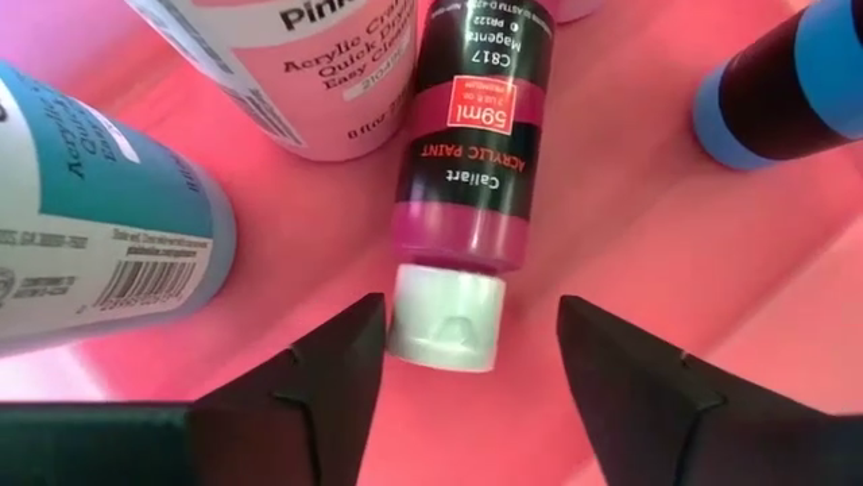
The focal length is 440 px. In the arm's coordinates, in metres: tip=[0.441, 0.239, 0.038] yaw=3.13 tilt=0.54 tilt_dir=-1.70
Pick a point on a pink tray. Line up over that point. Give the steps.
Pink tray: at (634, 231)
Going straight down, the gripper lands at: (474, 322)
Gap right in the picture ≈ 0.050 m
Gap up in the picture ≈ 0.027 m
Picture right, in the arm's axes = (cos(yaw), sin(yaw)) = (cos(3.13), sin(3.13)) = (-1.000, 0.012)
Picture up, in the arm's axes = (-sin(yaw), cos(yaw)) = (-0.012, -1.000)
Move = gap right × picture right + gap up × picture up = 0.050 × (-1.000, 0.012) + 0.027 × (-0.012, -1.000) = (-0.050, -0.026) m
Target = tip + move = (0.441, 0.239) + (-0.050, -0.026) = (0.391, 0.213) m
Length of the move = √((-0.050)² + (-0.026)²) = 0.056 m
Lined up already (within 0.02 m)? 0.056 ≥ 0.02, so no
